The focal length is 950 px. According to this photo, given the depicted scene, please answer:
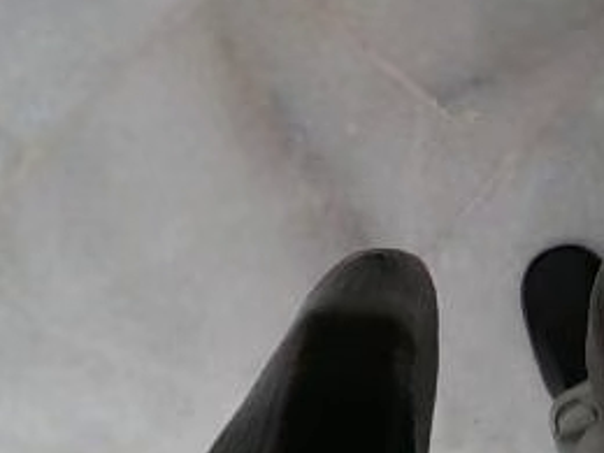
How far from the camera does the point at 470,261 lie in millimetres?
669

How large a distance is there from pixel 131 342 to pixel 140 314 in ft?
0.074

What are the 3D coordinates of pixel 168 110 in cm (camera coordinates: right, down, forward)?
(-9.8, -8.7, 72.9)

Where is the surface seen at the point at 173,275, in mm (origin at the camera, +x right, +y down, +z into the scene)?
(-94, 36, 730)

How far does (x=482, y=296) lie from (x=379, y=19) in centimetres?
21.3

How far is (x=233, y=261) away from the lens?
717 mm

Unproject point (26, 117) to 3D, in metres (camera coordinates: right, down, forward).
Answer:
(-0.207, -0.084, 0.761)

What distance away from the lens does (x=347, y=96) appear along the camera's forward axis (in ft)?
2.269

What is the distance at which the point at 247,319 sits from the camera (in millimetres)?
715

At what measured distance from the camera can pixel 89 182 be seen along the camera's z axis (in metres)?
0.747

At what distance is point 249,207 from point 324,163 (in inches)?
2.56

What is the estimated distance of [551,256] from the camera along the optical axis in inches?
25.56

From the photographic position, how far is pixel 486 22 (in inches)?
26.11

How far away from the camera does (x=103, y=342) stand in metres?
0.747

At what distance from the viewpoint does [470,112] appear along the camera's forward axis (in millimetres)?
667

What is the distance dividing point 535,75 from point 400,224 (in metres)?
0.144

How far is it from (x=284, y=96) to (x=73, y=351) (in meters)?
0.254
